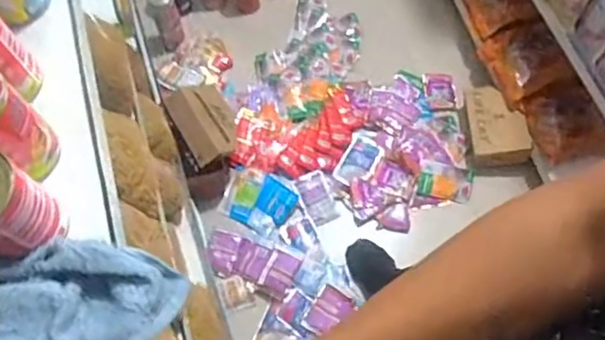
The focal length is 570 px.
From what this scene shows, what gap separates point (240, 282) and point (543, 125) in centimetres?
86.3

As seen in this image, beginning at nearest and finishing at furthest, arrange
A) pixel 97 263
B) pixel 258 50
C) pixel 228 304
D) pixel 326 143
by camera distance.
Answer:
pixel 97 263, pixel 228 304, pixel 326 143, pixel 258 50

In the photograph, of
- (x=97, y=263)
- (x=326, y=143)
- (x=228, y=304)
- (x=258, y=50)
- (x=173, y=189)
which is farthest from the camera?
(x=258, y=50)

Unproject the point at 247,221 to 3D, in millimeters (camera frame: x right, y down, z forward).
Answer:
(-144, 136, 1502)

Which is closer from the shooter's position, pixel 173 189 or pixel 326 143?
pixel 173 189

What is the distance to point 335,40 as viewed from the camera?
1.708 m

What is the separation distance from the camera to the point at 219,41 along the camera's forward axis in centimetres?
170.7

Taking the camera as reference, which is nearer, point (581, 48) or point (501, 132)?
point (581, 48)

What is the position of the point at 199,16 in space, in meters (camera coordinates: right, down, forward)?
(-0.308, -0.456, 1.698)

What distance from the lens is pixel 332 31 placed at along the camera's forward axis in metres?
1.716

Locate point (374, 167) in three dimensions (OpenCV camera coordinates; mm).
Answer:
(193, -7, 1535)

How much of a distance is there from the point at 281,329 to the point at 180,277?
889 mm

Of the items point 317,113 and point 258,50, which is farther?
point 258,50

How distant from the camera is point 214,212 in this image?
1.498 meters

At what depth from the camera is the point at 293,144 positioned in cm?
155.4

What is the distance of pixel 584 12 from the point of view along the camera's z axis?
3.808 ft

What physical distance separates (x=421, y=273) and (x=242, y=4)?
5.009 feet

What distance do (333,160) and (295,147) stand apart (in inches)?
4.32

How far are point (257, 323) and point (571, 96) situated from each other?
37.30 inches

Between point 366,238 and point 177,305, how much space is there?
3.224 feet

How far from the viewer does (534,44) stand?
1.456 m

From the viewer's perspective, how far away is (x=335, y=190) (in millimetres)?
1518

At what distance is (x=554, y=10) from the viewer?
1254mm
